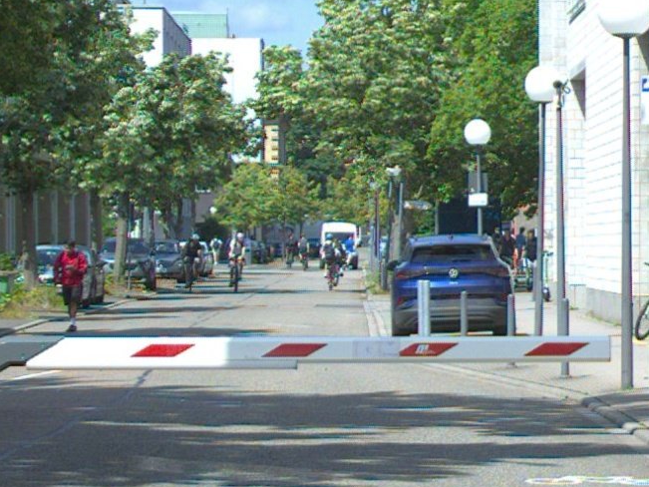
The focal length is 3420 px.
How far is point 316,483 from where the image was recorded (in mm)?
20161

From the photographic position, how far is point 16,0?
53.2m

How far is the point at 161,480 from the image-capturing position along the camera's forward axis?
66.1ft

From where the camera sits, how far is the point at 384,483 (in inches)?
794

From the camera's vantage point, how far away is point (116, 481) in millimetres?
19973

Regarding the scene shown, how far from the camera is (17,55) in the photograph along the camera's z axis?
54.1 m

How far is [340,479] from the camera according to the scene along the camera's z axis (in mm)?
20397
